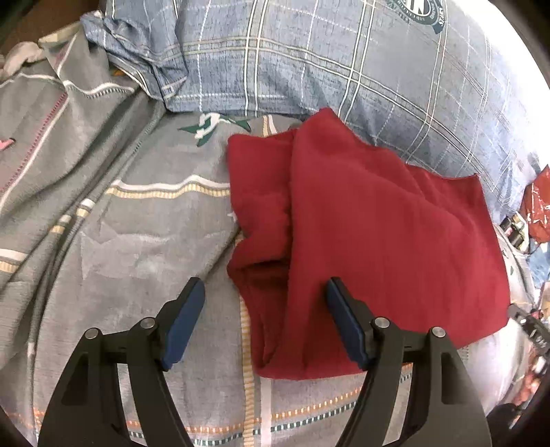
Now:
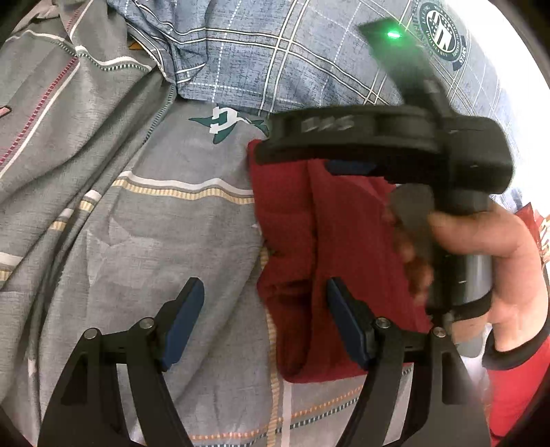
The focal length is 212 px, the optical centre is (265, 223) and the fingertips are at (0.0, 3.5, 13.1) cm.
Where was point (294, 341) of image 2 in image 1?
[268, 330]
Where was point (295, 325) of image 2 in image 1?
[268, 311]
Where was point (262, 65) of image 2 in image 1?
[237, 66]
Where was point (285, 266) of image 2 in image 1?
[258, 249]
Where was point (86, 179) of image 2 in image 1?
[81, 190]
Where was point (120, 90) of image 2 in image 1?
[105, 113]
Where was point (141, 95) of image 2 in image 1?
[126, 114]
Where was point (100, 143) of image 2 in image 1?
[92, 159]
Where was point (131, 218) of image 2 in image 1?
[118, 219]
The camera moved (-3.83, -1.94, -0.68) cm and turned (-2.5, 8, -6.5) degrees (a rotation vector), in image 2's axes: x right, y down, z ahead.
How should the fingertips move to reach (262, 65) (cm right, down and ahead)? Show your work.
Match in image 1: (237, 66)
Lens distortion: large, but it has little effect on this depth
With the camera's turn undone = (237, 66) rotated by (2.5, -8, 6.5) degrees = (224, 43)
Disparity in x = 224 - 262 = -38 px
Pixels from centre = 224 - 265 = -41 px
Depth = (focal length * move right - pixels from centre * move ahead) / disparity = (212 * (-3.83) - (-41) * (-0.68)) / (-38) = (-811.96 - 27.88) / (-38) = -839.84 / (-38) = 22.1 cm
Right of the camera: about -0.4 cm
Down from the camera: about -20.8 cm
From the fingertips = (right, down, depth) - fingertips = (-0.4, -20.8, 22.1) - (0.0, 3.5, 13.1) = (-0.4, -24.3, 9.0) cm
Would the fingertips close on that exact spot? no
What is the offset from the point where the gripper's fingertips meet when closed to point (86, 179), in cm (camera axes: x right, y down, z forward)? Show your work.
Match in image 1: (81, 190)
Lens distortion: too large to triangulate
Depth by eye: about 11.2 cm
Right of the camera: about -13.1 cm
Down from the camera: about -3.2 cm
From the fingertips = (right, down, depth) - fingertips = (-13.1, -3.2, 11.2) - (0.0, 3.5, 13.1) = (-13.1, -6.7, -1.9) cm
Would the fingertips close on that exact spot? no
